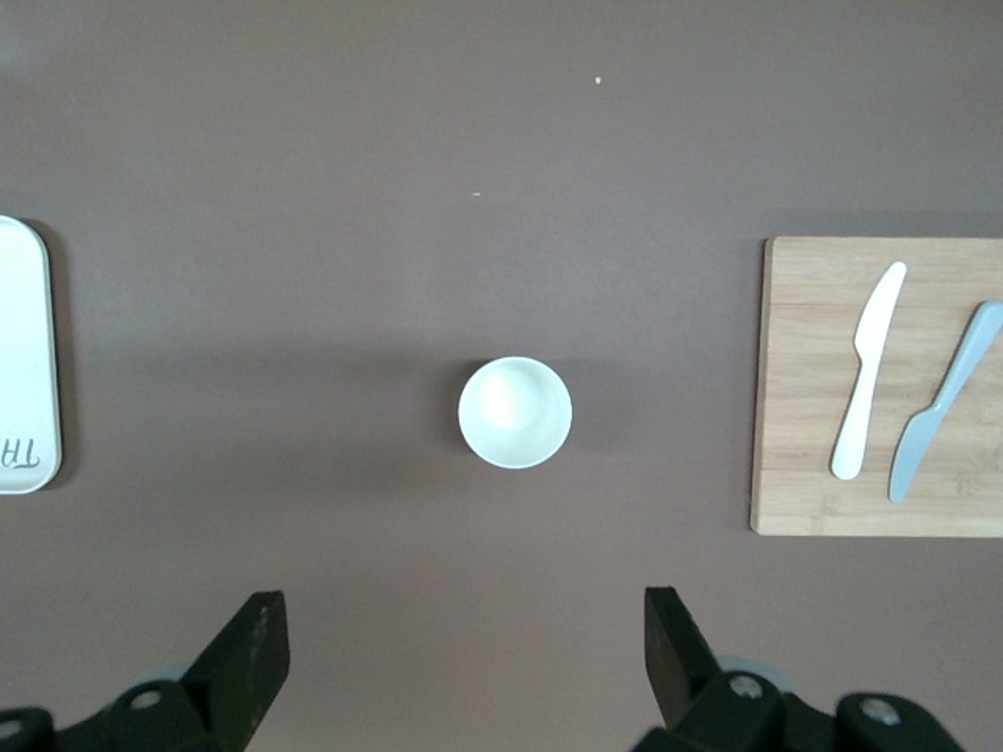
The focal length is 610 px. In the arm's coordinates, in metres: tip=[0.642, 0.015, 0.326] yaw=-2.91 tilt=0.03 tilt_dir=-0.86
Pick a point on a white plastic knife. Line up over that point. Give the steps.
White plastic knife: pixel (875, 320)
Spot straight below the gripper: (491, 432)
Error right in the picture ≈ 0.295 m
Error up in the picture ≈ 0.074 m
Picture right, in the arm's axes = (cos(yaw), sin(yaw)) = (cos(-2.91), sin(-2.91)) = (-0.973, -0.230)
Picture up, in the arm's axes = (-sin(yaw), cos(yaw)) = (0.230, -0.973)
Move = error right × picture right + error up × picture up = 0.295 × (-0.973, -0.230) + 0.074 × (0.230, -0.973) = (-0.270, -0.140) m
Goal = tip + move = (0.642, 0.015) + (-0.270, -0.140) = (0.372, -0.125) m
Distance to move = √((-0.270)² + (-0.140)²) = 0.304 m
Already lined up (within 0.02 m)? 0.304 ≥ 0.02, so no
